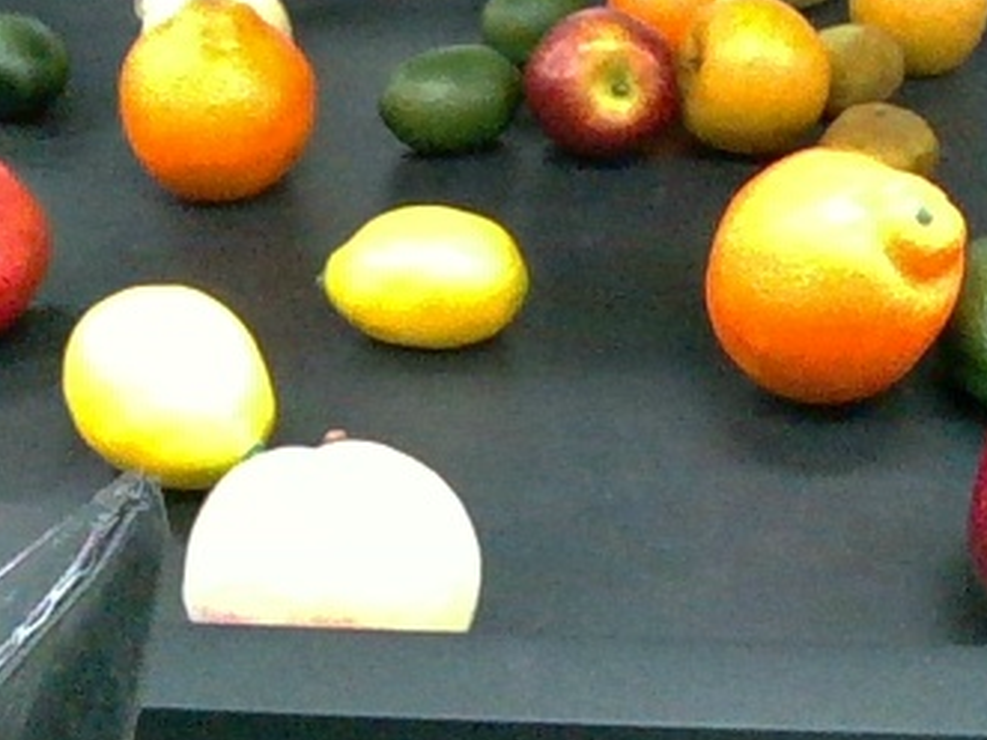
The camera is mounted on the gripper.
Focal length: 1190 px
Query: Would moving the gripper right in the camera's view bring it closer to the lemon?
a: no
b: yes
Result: a
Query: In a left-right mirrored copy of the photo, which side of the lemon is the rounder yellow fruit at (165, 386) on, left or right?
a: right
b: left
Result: a
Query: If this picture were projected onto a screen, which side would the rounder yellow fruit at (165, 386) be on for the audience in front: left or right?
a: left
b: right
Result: a
